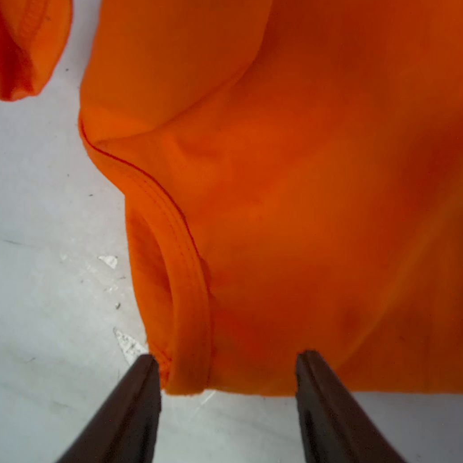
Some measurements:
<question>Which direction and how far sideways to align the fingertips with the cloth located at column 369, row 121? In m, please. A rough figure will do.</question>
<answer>right: 0.06</answer>
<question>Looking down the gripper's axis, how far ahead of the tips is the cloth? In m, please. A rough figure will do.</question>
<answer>0.07</answer>
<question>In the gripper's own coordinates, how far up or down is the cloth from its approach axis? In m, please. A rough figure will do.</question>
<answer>up: 0.06</answer>
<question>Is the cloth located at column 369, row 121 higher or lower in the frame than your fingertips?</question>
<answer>higher</answer>
